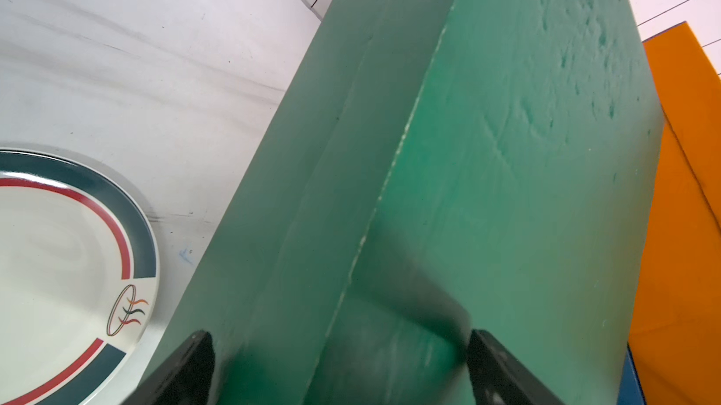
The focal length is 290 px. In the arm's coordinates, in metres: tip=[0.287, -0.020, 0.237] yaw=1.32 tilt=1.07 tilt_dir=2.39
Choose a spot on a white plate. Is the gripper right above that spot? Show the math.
White plate: pixel (12, 254)
Spot straight below the gripper: (329, 342)
Gap right in the image ≈ -0.101 m
Gap up in the image ≈ 0.043 m
Image right, in the arm's axes = (cos(yaw), sin(yaw)) = (cos(1.32), sin(1.32)) = (0.248, 0.969)
Image up, in the arm's axes = (-sin(yaw), cos(yaw)) = (-0.969, 0.248)
Move = gap right × image right + gap up × image up = -0.101 × (0.248, 0.969) + 0.043 × (-0.969, 0.248) = (-0.067, -0.087) m
Target = tip + move = (0.287, -0.020) + (-0.067, -0.087) = (0.220, -0.107) m
Distance to move = √((-0.067)² + (-0.087)²) = 0.110 m
Lined up (within 0.02 m)? 0.110 ≥ 0.02, so no
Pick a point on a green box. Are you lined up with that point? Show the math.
Green box: pixel (490, 140)
Spot straight below the gripper: (329, 342)
Gap right in the image ≈ 0.024 m
Gap up in the image ≈ 0.057 m
Image right, in the arm's axes = (cos(yaw), sin(yaw)) = (cos(1.32), sin(1.32)) = (0.248, 0.969)
Image up, in the arm's axes = (-sin(yaw), cos(yaw)) = (-0.969, 0.248)
Move = gap right × image right + gap up × image up = 0.024 × (0.248, 0.969) + 0.057 × (-0.969, 0.248) = (-0.049, 0.037) m
Target = tip + move = (0.287, -0.020) + (-0.049, 0.037) = (0.238, 0.017) m
Distance to move = √((-0.049)² + 0.037²) = 0.061 m
Lined up (within 0.02 m)? 0.061 ≥ 0.02, so no
